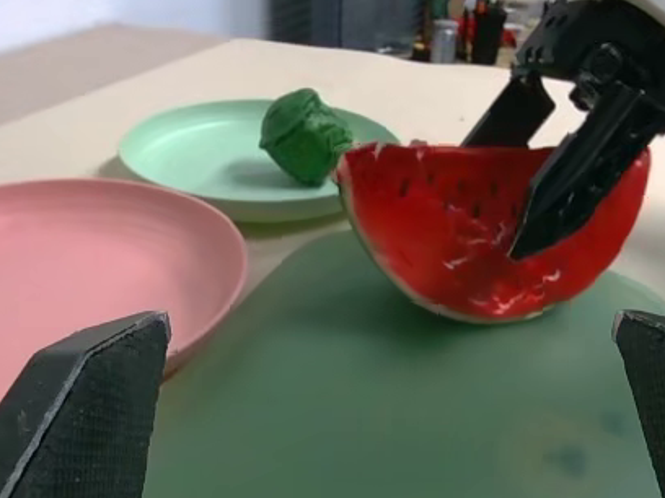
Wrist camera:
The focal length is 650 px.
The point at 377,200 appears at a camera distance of 285 millimeters.
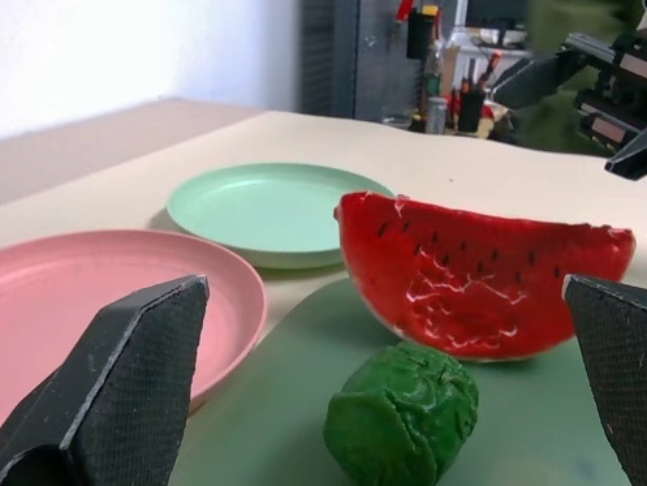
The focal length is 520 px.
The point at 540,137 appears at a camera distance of 811 millimeters.
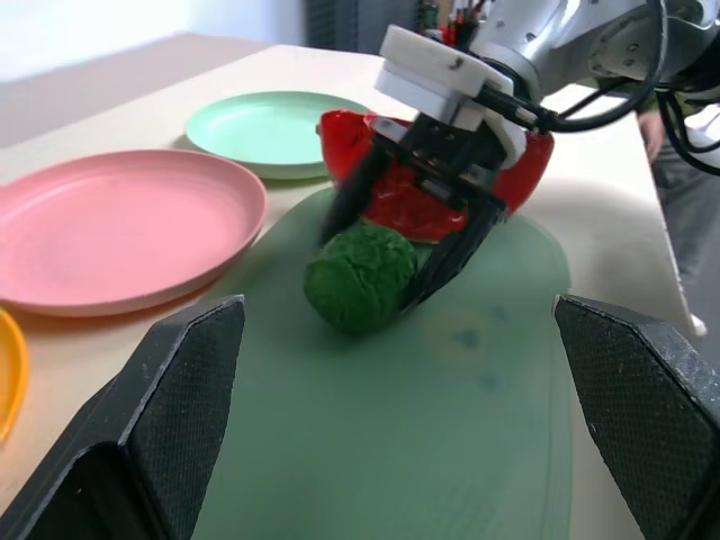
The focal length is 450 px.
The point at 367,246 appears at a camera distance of 221 millimeters.
